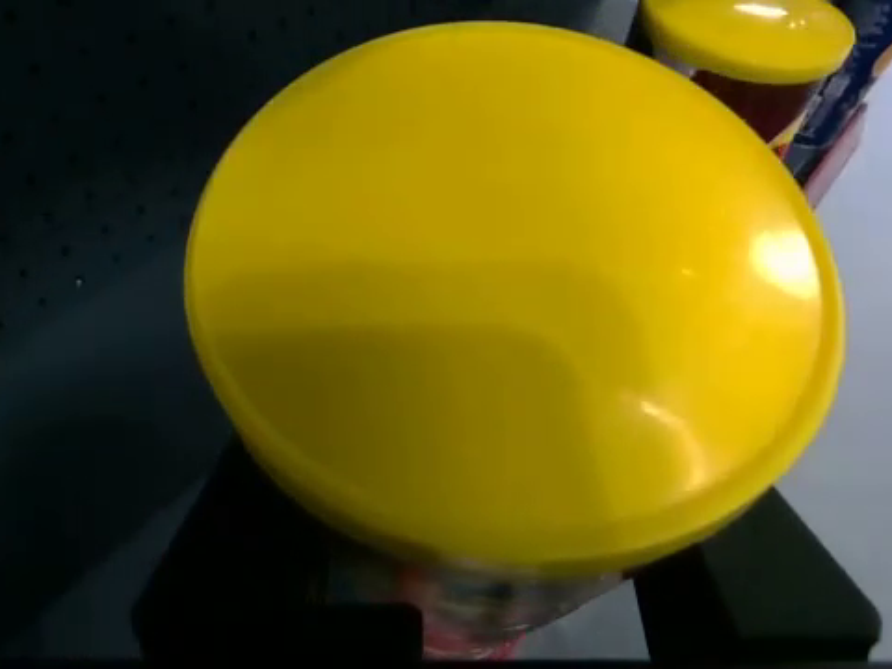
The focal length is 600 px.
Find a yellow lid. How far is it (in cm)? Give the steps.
Pixel: (766, 39)
Endpoints: (655, 41), (853, 41)
Size in pixels = 853 - 655 = 198 px
Real size ≈ 6.2 cm
Depth = focal length × real size / size in pixels = 600 × 6.2 / 198 = 18.8 cm
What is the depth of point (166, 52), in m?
0.34
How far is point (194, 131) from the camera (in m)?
0.38
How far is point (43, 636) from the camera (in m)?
0.26
